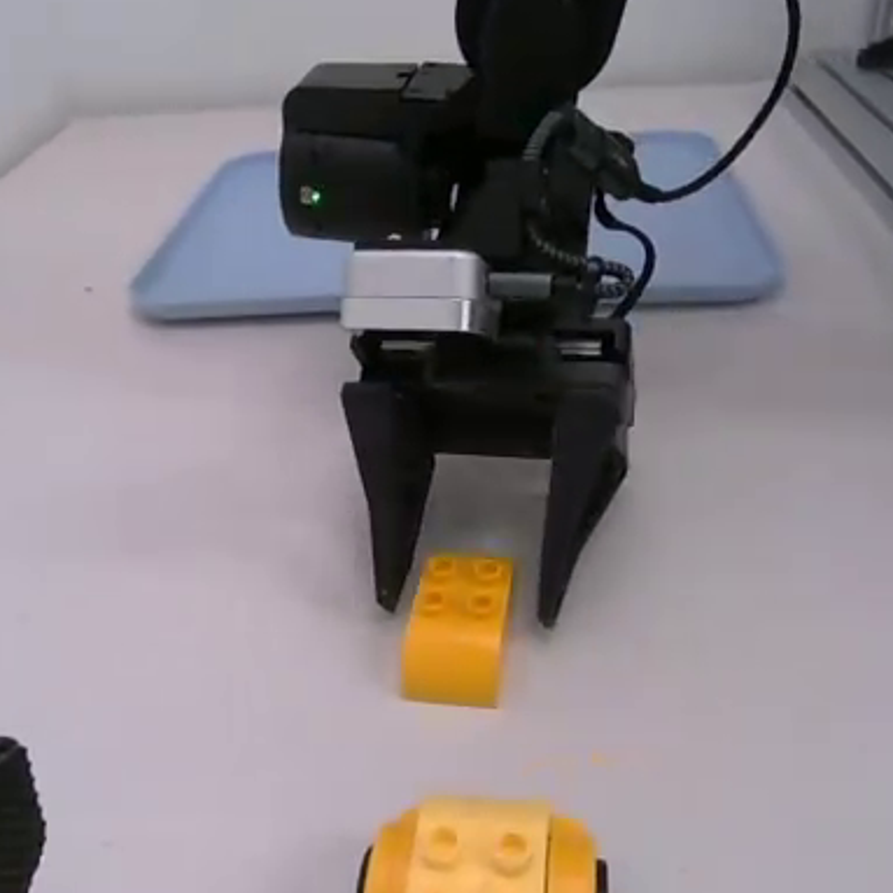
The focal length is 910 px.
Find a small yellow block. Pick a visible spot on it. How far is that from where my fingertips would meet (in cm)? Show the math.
Where the fingertips would meet: at (481, 784), depth ≈ 9.5 cm
Small yellow block: at (453, 637), depth ≈ 29.5 cm
Ahead = object depth - fingertip depth = 29.5 - 9.5 = 20.0 cm
Right of the fingertips ≈ -0.8 cm
Down from the fingertips ≈ 2.5 cm
Distance = sqrt(ahead^2 + right^2 + down^2) = sqrt(20.0^2 + (-0.8)^2 + 2.5^2) = 20.2 cm
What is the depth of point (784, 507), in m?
0.368
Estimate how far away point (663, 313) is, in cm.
50.2
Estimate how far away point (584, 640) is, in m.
0.317
